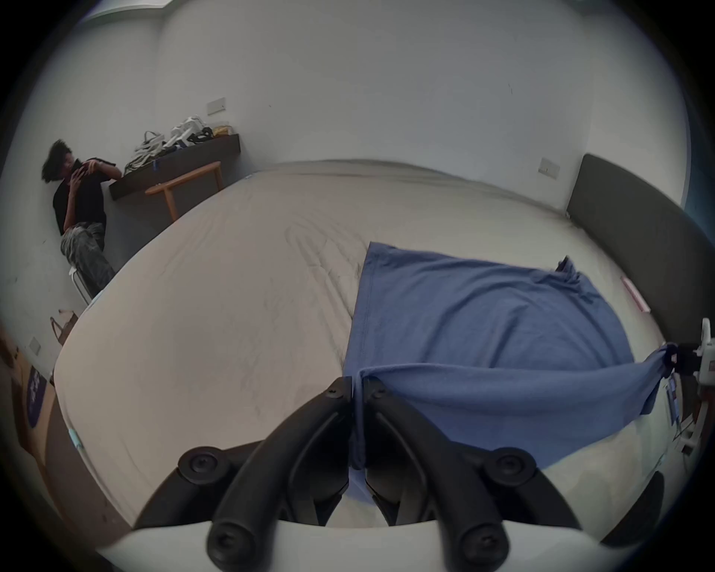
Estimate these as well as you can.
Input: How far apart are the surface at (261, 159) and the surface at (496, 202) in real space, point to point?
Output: 1393 millimetres
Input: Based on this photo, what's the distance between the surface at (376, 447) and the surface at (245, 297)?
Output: 305 millimetres
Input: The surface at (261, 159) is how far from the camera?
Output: 1146 millimetres
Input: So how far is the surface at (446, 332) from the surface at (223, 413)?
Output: 300 millimetres
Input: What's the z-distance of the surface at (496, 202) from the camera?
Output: 768 millimetres
